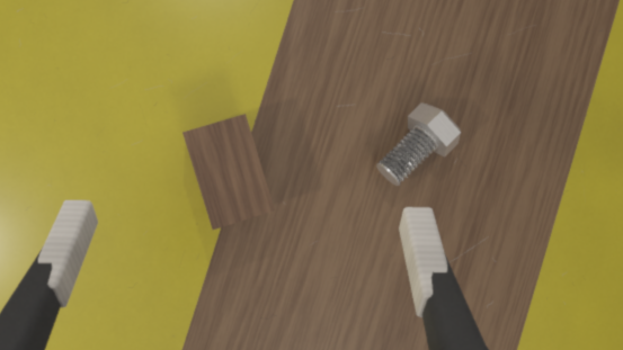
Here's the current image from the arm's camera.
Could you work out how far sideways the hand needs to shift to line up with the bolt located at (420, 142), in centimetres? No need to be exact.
10 centimetres to the right.
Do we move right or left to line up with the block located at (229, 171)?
Left.
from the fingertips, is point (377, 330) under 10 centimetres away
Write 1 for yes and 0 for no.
0
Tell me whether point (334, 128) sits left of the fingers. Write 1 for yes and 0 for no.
0
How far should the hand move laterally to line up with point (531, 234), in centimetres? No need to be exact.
18 centimetres to the right.
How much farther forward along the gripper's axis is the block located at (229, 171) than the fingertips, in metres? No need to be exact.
0.12 metres.
